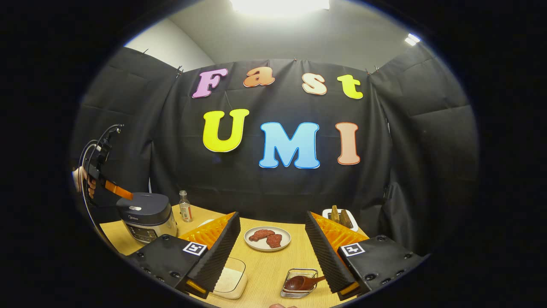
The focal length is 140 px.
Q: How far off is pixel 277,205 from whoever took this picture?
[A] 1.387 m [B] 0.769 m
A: [B]
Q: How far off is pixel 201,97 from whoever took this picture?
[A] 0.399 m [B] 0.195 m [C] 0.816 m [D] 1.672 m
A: [C]
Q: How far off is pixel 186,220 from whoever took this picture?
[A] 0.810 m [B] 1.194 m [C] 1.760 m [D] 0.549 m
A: [D]
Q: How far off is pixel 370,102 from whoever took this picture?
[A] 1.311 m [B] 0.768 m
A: [B]
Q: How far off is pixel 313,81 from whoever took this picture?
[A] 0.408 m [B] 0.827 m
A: [B]
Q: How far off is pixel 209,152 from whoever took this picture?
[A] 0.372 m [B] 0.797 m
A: [B]
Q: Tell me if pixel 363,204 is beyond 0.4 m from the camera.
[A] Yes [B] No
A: [A]
